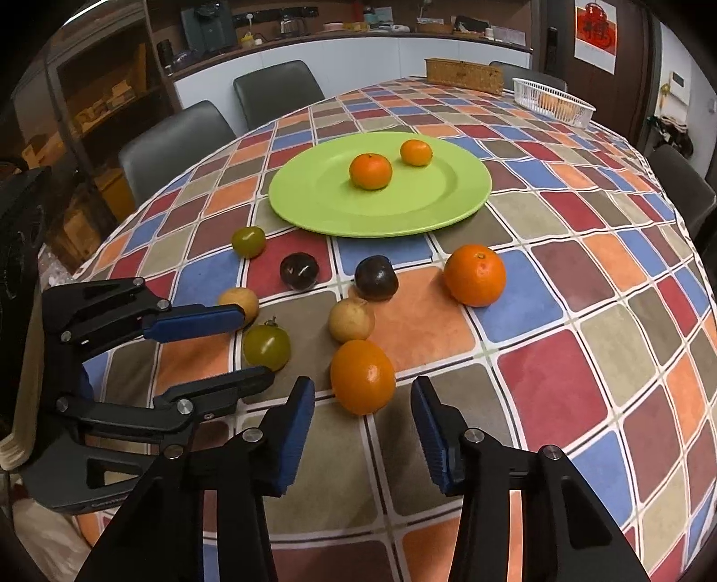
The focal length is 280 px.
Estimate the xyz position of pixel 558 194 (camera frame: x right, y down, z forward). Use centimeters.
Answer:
(22.6, -13.3, 24.2)

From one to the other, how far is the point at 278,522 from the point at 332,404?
74 millimetres

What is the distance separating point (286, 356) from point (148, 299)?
0.088 m

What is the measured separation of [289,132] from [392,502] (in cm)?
53.9

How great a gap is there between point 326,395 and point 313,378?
13 millimetres

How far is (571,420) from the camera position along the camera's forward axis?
0.117 m

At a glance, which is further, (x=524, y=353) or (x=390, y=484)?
(x=524, y=353)

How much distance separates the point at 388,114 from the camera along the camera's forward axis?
1.404ft

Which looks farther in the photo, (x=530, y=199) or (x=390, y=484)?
(x=530, y=199)

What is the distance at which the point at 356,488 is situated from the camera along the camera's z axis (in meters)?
0.115

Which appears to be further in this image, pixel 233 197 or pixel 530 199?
pixel 233 197

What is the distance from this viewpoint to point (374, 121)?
40.6 cm

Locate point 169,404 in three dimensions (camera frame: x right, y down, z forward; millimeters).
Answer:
(-80, 39, 89)

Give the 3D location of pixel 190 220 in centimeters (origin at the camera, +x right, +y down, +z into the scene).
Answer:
(-21.1, -10.9, 27.9)

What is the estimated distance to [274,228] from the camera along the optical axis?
0.238 metres

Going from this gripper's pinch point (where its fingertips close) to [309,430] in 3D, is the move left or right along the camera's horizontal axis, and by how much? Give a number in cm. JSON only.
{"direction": "left", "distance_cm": 2.9}

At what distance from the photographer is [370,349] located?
13.1cm

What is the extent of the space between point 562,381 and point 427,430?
0.107 metres

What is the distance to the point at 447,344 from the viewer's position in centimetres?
15.6

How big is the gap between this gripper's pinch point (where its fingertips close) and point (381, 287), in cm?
6.2

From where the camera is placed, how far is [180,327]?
0.406ft

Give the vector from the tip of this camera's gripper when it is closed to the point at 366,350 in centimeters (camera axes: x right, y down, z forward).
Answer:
(0.1, -1.7, 0.1)

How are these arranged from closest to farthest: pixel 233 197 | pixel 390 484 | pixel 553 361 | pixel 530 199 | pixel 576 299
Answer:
1. pixel 390 484
2. pixel 553 361
3. pixel 576 299
4. pixel 530 199
5. pixel 233 197

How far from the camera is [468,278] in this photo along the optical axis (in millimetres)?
151

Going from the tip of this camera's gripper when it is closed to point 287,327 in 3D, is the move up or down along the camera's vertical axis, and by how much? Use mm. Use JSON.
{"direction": "up", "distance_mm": 24}

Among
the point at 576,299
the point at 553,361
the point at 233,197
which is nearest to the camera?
the point at 553,361

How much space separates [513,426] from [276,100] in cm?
120.0
